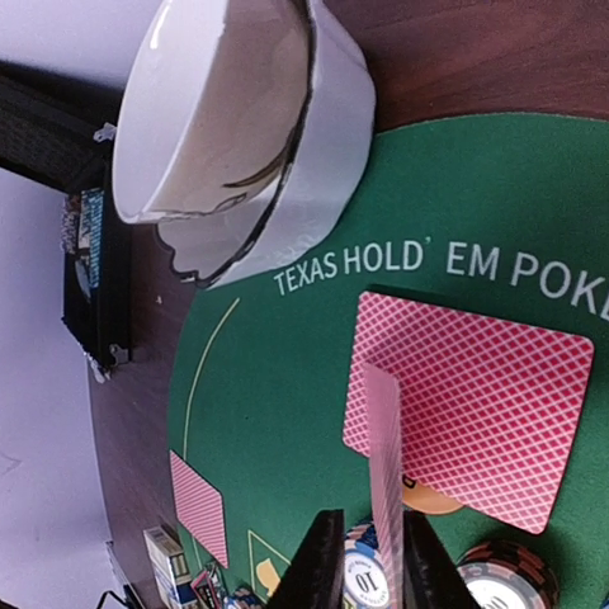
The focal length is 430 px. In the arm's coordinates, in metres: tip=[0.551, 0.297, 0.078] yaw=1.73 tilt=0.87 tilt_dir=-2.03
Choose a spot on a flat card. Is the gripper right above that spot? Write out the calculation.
Flat card: at (470, 406)
Where the gripper would land: (479, 473)
Error right in the image ≈ -0.003 m
Error up in the image ≈ 0.023 m
Image right, in the arm's axes = (cos(yaw), sin(yaw)) = (cos(1.73), sin(1.73)) = (-0.159, 0.987)
Image up, in the arm's axes = (-sin(yaw), cos(yaw)) = (-0.987, -0.159)
Move = error right × image right + error up × image up = -0.003 × (-0.159, 0.987) + 0.023 × (-0.987, -0.159) = (-0.022, -0.007) m
Target = tip + move = (0.551, 0.297) + (-0.022, -0.007) = (0.529, 0.290) m
Length of the move = √((-0.022)² + (-0.007)²) = 0.023 m
Lined up (within 0.02 m)? 0.023 ≥ 0.02, so no
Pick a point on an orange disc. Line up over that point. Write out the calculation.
Orange disc: at (430, 497)
Where the gripper would land: (479, 473)
Error right in the image ≈ -0.019 m
Error up in the image ≈ -0.013 m
Image right, in the arm's axes = (cos(yaw), sin(yaw)) = (cos(1.73), sin(1.73)) = (-0.159, 0.987)
Image up, in the arm's axes = (-sin(yaw), cos(yaw)) = (-0.987, -0.159)
Move = error right × image right + error up × image up = -0.019 × (-0.159, 0.987) + (-0.013) × (-0.987, -0.159) = (0.016, -0.017) m
Target = tip + move = (0.551, 0.297) + (0.016, -0.017) = (0.567, 0.280) m
Length of the move = √(0.016² + (-0.017)²) = 0.023 m
Lined up before the move (within 0.02 m)? 0.023 ≥ 0.02, so no
